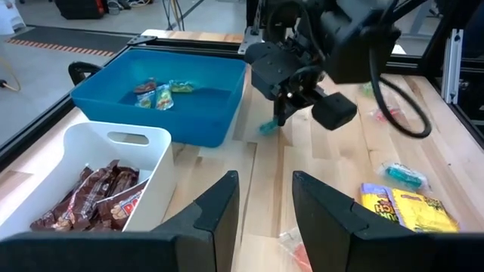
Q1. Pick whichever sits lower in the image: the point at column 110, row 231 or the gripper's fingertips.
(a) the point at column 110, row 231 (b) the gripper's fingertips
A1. a

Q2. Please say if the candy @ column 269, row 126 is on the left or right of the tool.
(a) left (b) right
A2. b

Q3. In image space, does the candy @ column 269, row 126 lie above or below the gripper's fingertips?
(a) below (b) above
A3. b

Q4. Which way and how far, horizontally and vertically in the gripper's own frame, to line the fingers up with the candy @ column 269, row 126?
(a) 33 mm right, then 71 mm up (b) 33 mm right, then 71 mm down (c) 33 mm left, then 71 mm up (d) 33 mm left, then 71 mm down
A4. b

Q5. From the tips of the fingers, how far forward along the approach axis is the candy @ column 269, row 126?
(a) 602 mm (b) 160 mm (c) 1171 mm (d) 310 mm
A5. d

